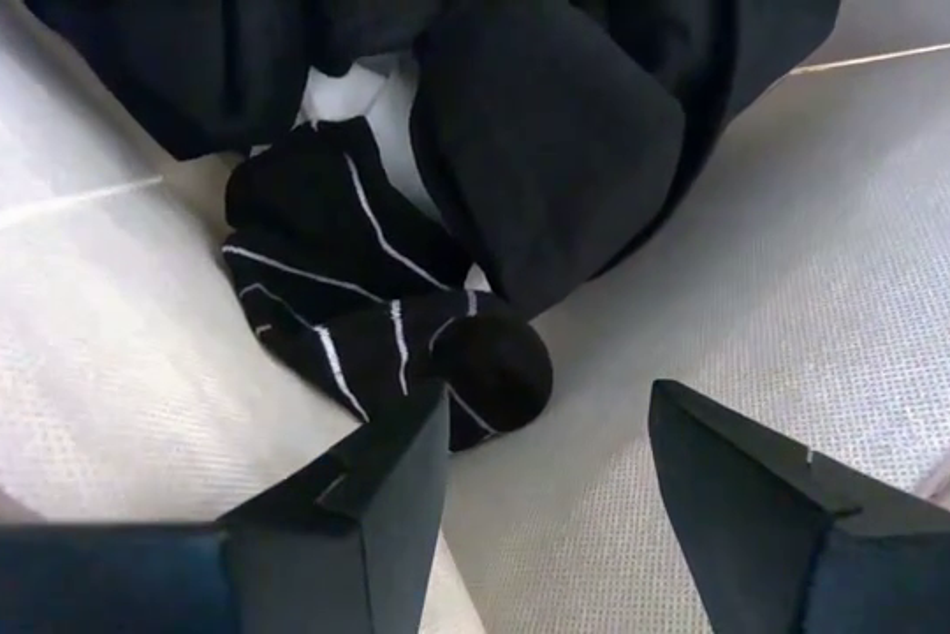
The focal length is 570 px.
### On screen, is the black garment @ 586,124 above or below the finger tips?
Above.

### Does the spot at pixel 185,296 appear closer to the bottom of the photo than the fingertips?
No.

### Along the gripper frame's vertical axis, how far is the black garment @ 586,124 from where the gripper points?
0.050 m up.

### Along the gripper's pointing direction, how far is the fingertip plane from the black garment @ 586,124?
0.099 m.

